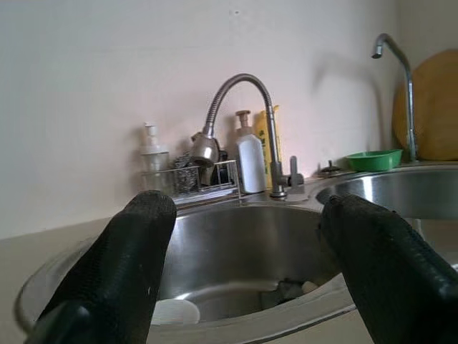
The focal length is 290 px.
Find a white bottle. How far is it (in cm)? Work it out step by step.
Location: (250, 155)
Opposite edges: (244, 110), (256, 192)
Size in the image = sqrt((256 - 244)**2 + (192 - 110)**2) = 83 px
Physical size ~ 18.6 cm
Depth = focal length * physical size / size in the image = 290 * 18.6 / 83 = 65.0 cm
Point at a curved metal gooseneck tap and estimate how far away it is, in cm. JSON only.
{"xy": [383, 39], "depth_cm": 66.6}
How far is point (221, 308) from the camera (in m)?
0.524
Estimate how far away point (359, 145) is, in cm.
83.7
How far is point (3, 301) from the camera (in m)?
0.295
